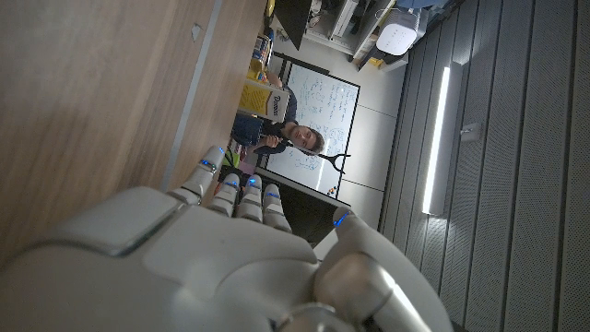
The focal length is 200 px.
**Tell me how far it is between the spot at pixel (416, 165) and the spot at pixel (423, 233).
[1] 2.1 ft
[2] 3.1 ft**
1

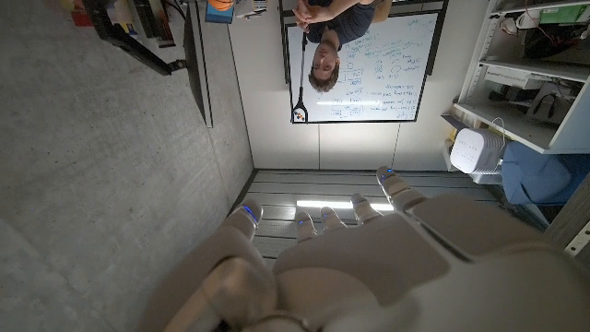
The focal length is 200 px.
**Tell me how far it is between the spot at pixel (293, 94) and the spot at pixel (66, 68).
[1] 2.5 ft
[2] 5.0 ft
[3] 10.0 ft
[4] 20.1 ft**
2

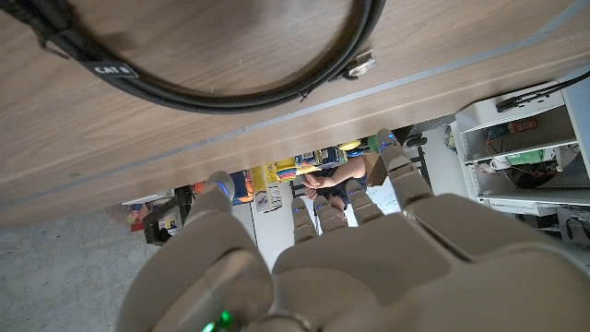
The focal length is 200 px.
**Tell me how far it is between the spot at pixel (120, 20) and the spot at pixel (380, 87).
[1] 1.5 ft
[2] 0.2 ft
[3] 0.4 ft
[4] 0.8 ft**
4

